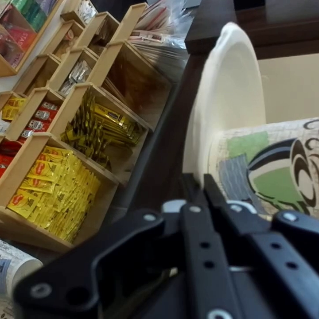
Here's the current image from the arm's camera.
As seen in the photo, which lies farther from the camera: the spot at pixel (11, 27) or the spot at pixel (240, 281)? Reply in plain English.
In this photo, of the spot at pixel (11, 27) and the spot at pixel (240, 281), the more distant one is the spot at pixel (11, 27).
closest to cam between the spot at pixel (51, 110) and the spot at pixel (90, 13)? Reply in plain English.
Of the spot at pixel (51, 110) and the spot at pixel (90, 13), nearest the camera position is the spot at pixel (51, 110).
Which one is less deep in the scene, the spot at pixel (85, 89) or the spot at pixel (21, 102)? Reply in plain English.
When the spot at pixel (85, 89) and the spot at pixel (21, 102) are compared by distance to the camera, the closer is the spot at pixel (85, 89).
